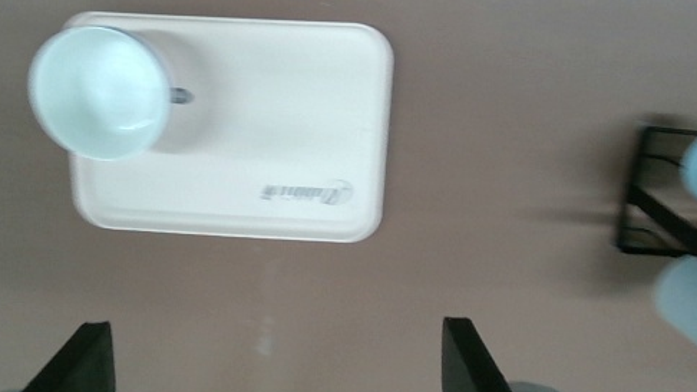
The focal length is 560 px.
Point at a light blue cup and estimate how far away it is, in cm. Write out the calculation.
Pixel: (99, 85)
Edge pixels: (29, 78), (170, 106)
Size in pixels = √((170 − 29)² + (106 − 78)²) = 144 px
True size ≈ 12.2 cm
Distance = focal length × true size ÷ size in pixels = 560 × 12.2 ÷ 144 = 47.4 cm
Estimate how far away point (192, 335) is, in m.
0.62
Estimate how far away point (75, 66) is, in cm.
50.9
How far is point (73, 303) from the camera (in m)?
0.61
